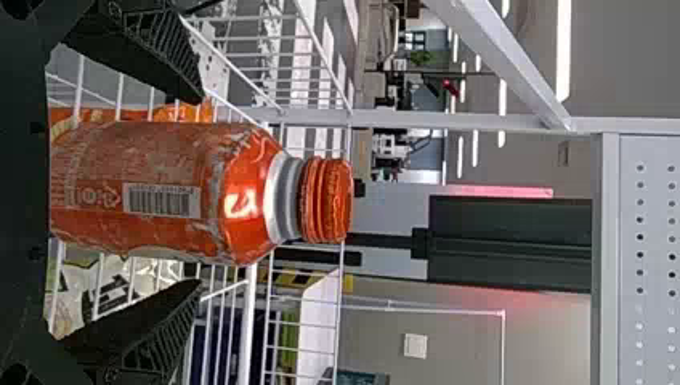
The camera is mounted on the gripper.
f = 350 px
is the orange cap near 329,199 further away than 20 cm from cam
No.
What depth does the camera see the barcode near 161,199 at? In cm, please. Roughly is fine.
14 cm.
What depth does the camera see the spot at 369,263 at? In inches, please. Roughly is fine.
80 in.
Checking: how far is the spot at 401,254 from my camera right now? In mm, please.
2003 mm.
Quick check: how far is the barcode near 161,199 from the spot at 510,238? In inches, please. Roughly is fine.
51 in.
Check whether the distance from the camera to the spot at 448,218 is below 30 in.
No.
